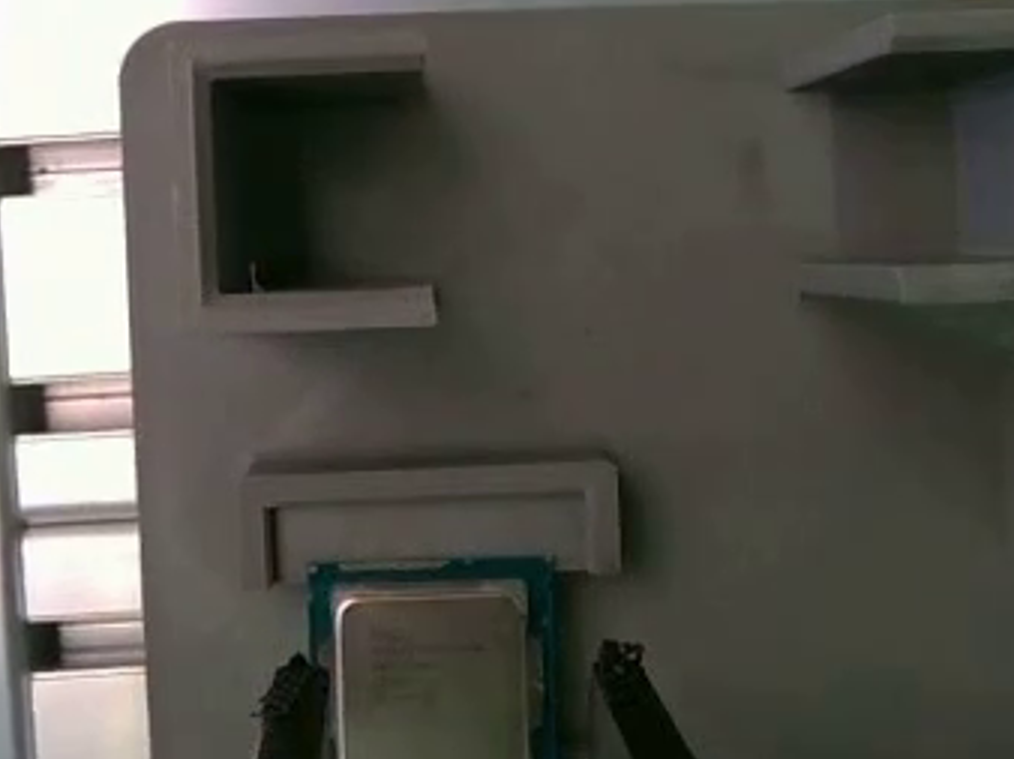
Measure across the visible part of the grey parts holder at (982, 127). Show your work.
True size ≈ 3.9 cm
Edges: (957, 9), (974, 302)
Size in the image = √((974 − 957)² + (302 − 9)²) = 293 px
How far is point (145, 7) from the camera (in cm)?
19.7
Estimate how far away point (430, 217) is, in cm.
19.2
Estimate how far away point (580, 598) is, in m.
0.19
